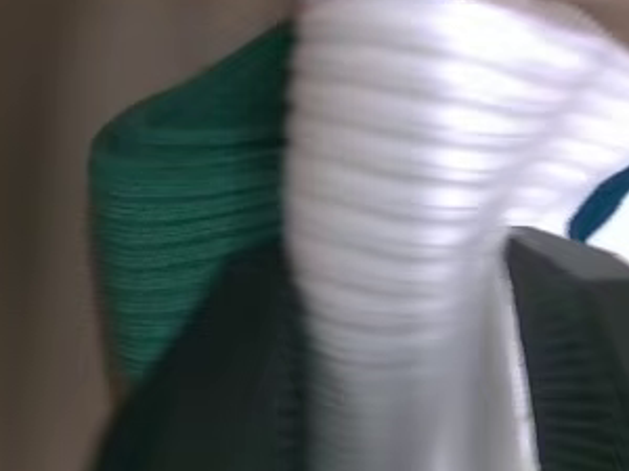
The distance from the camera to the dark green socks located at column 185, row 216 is 9.2 centimetres.
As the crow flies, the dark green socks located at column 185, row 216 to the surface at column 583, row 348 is 4.4 centimetres.
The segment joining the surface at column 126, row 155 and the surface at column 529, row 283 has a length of 4.6 centimetres.
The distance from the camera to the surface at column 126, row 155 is 9.3 centimetres.
